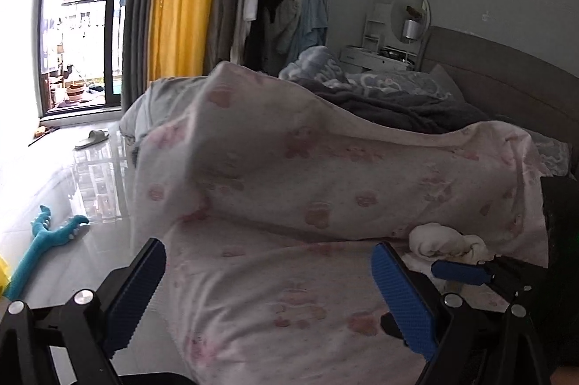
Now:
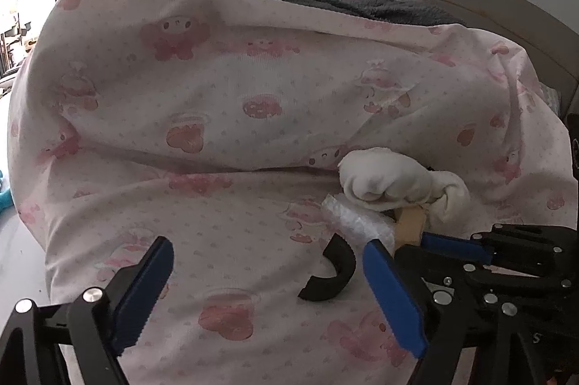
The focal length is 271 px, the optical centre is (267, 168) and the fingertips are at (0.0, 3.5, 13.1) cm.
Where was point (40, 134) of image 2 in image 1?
[186, 203]
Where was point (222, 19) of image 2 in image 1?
[327, 128]
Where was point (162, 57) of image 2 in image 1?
[290, 155]
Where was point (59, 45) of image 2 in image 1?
[219, 137]
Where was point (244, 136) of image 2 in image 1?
[355, 218]
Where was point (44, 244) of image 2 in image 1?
[195, 290]
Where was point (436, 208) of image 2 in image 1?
[466, 258]
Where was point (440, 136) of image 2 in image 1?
[469, 211]
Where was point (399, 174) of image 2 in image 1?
[448, 238]
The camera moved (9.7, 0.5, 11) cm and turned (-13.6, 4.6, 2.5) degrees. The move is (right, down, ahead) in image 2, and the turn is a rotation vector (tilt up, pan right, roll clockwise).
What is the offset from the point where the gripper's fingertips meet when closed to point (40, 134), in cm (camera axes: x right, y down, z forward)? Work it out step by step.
Match in image 1: (186, 203)
Lens distortion: too large to triangulate
Estimated depth ≈ 19.1 cm
Right of the camera ≈ -21.9 cm
Down from the camera ≈ -3.3 cm
From the fingertips = (right, down, depth) - fingertips = (-21.9, -3.3, 19.1) - (0.0, 3.5, 13.1) = (-21.9, -6.8, 6.0) cm
Would closing now pinch that exact spot? no
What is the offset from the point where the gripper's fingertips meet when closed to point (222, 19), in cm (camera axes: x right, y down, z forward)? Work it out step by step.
Match in image 1: (327, 128)
Lens distortion: too large to triangulate
Estimated depth ≈ 23.5 cm
Right of the camera ≈ -4.4 cm
Down from the camera ≈ -14.6 cm
From the fingertips = (right, down, depth) - fingertips = (-4.4, -14.6, 23.5) - (0.0, 3.5, 13.1) = (-4.4, -18.1, 10.4) cm
Would closing now pinch that exact spot? no
